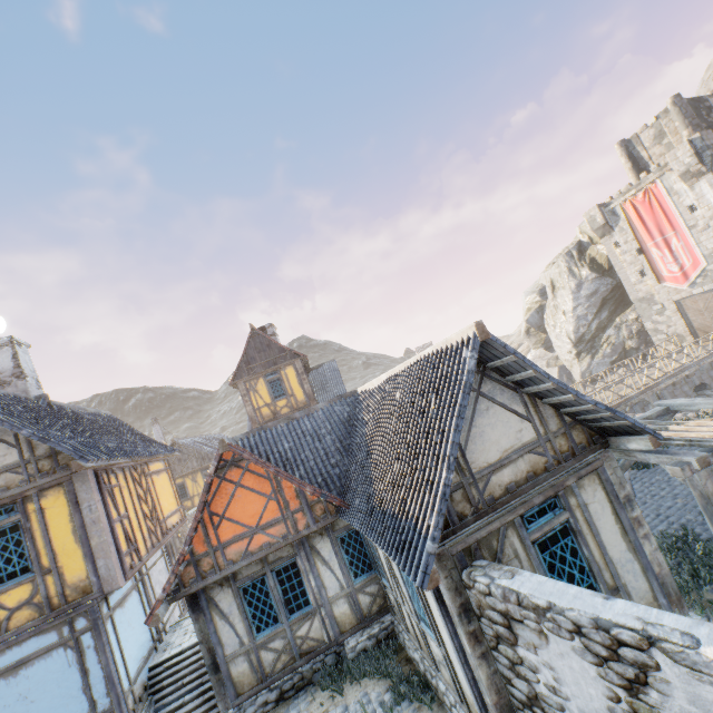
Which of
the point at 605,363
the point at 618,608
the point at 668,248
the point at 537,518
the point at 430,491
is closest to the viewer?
the point at 618,608

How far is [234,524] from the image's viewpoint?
890 cm

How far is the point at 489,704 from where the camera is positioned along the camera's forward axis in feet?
17.2

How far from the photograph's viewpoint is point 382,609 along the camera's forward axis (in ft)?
31.9

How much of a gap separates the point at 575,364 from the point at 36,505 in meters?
45.5

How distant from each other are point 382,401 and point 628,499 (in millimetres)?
5403

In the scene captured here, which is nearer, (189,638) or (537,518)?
(537,518)

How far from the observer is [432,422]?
20.0ft

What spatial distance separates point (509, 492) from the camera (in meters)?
6.18

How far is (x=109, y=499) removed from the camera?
961 cm

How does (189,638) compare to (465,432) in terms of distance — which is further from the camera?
(189,638)

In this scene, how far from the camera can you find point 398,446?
7.35 metres

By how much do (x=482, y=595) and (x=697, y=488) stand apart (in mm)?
4213

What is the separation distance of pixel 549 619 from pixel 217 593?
7949 mm

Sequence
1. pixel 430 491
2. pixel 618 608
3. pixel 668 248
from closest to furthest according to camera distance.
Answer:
pixel 618 608 → pixel 430 491 → pixel 668 248

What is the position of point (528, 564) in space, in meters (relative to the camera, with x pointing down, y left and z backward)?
(3.37, -2.79, -5.79)

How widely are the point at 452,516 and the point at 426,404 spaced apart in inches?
75.9

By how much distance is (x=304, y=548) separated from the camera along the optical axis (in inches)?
377

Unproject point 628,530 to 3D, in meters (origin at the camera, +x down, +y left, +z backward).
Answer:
(3.10, -4.85, -6.34)

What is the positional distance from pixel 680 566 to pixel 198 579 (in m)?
10.9

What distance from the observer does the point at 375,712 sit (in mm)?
7309

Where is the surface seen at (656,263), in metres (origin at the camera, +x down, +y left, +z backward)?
(-7.94, -25.63, -30.44)
